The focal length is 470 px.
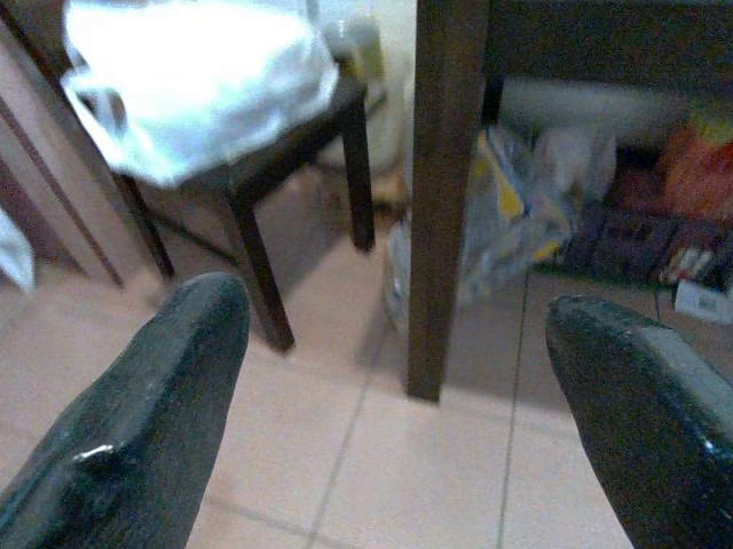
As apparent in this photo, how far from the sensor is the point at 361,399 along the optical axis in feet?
2.879

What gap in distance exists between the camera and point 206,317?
78 mm

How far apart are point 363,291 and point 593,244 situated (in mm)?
511

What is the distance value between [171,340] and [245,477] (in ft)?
2.687

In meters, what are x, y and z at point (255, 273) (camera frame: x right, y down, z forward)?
(-0.196, 0.001, 0.787)

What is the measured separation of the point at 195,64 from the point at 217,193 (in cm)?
17.9

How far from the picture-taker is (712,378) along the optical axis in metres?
0.066

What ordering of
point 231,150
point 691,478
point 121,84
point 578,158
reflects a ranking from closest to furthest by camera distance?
point 691,478 < point 121,84 < point 231,150 < point 578,158

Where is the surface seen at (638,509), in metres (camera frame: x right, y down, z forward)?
(0.042, 0.037, 0.073)

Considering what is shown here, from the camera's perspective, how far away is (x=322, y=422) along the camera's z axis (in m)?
0.852

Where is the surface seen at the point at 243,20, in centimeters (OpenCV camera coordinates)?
(-20.5, -40.4, 73.7)

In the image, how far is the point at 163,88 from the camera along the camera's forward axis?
24.32 inches

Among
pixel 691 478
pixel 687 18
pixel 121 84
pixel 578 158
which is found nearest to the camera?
pixel 691 478

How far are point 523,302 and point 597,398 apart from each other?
977 mm

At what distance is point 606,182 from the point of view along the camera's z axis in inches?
39.09

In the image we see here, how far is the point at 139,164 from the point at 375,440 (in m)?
0.587

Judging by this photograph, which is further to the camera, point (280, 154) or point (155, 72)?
point (280, 154)

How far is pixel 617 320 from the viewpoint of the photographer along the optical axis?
0.269 feet

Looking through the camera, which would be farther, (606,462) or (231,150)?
(231,150)

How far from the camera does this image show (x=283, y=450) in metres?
0.821

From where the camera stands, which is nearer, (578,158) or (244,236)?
(244,236)

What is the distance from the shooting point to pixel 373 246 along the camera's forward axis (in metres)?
1.151

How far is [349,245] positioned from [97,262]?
0.577 meters
